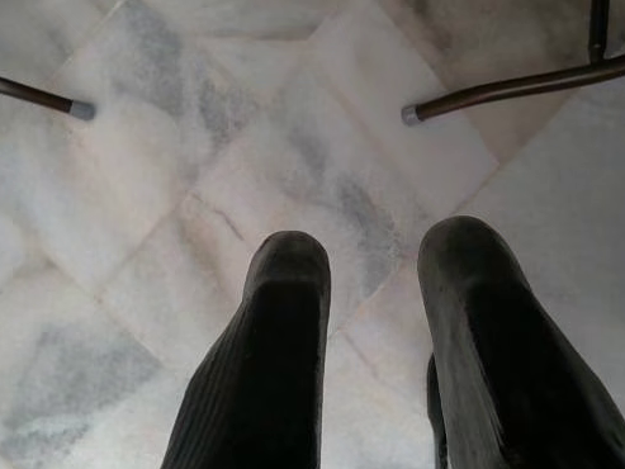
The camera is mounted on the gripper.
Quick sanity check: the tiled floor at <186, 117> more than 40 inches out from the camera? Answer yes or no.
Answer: No
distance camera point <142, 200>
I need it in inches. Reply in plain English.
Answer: Estimated at 29.6 inches.
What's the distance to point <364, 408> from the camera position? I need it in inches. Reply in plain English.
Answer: I'd estimate 26.8 inches.
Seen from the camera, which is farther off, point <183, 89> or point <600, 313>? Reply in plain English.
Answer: It would be point <183, 89>.
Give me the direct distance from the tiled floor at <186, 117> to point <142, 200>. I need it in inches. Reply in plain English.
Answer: That's roughly 5.4 inches.
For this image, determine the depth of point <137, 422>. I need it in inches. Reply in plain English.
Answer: Maybe 28.8 inches.
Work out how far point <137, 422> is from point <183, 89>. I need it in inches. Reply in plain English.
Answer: 18.8 inches
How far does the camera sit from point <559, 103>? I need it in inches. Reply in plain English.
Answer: Close to 26.2 inches.
